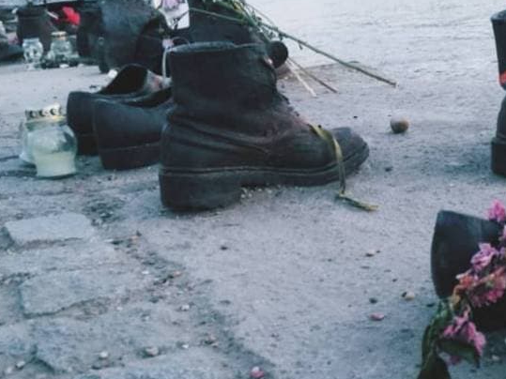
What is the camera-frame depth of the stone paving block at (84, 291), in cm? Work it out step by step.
Edge pixels: (21, 305), (134, 276)
Actual size across the view: about 10.5 cm
Size in pixels = sqrt((134 - 21)^2 + (305 - 276)^2) = 117 px
Focal length: about 840 px
Distance from the camera = focal length * actual size / size in pixels = 840 * 10.5 / 117 = 75.4 cm
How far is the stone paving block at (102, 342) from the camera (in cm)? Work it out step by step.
Edge pixels: (34, 349), (192, 329)
Actual size across the view: about 12.1 cm
Size in pixels = sqrt((192 - 34)^2 + (349 - 329)^2) = 159 px
Distance from the camera = focal length * actual size / size in pixels = 840 * 12.1 / 159 = 63.9 cm
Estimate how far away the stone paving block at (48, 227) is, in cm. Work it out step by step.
Edge pixels: (7, 234), (91, 224)
Actual size across the view: about 9.7 cm
Size in pixels = sqrt((91 - 7)^2 + (234 - 224)^2) = 85 px
Distance from the camera = focal length * actual size / size in pixels = 840 * 9.7 / 85 = 95.9 cm
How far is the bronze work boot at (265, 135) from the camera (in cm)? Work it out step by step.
Edge pixels: (160, 147), (368, 147)
Actual size across the view: about 24.3 cm
Size in pixels = 368 - 160 = 208 px
Distance from the camera = focal length * actual size / size in pixels = 840 * 24.3 / 208 = 98.1 cm
